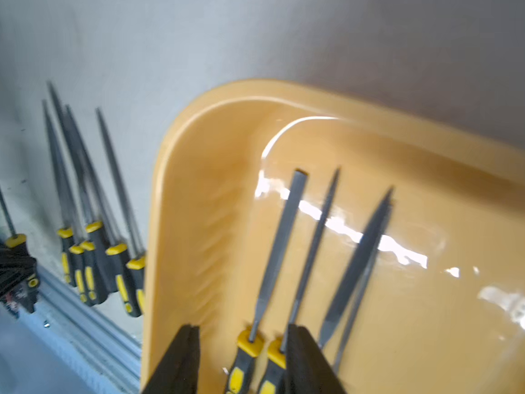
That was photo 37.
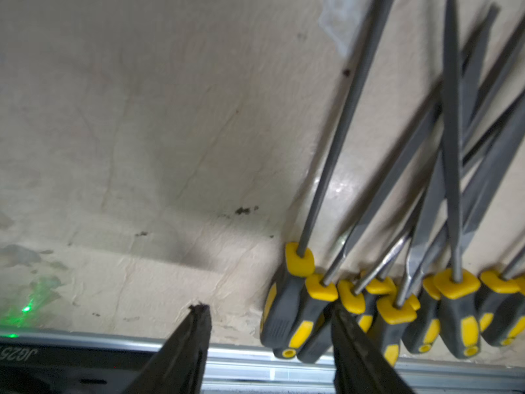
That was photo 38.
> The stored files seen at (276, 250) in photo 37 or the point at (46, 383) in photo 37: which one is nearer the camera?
the stored files seen at (276, 250) in photo 37
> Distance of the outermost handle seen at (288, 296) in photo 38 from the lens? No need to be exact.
0.10 m
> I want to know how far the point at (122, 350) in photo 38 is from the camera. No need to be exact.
0.14 m
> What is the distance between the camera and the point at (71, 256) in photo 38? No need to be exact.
0.10 m
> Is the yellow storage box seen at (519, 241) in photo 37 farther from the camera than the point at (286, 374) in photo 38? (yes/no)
no
